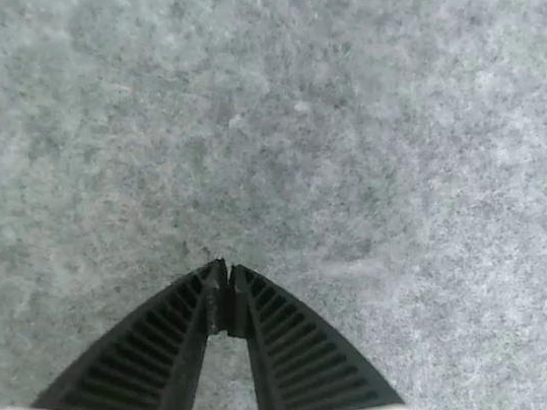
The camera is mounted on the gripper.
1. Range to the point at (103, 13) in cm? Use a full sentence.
The camera depth at the point at (103, 13) is 12 cm.
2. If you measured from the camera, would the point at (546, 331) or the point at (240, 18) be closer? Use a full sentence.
Of the two, the point at (546, 331) and the point at (240, 18), the one nearest the camera is the point at (240, 18).
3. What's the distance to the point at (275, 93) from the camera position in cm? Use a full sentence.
From the viewpoint of this photo, the point at (275, 93) is 13 cm away.
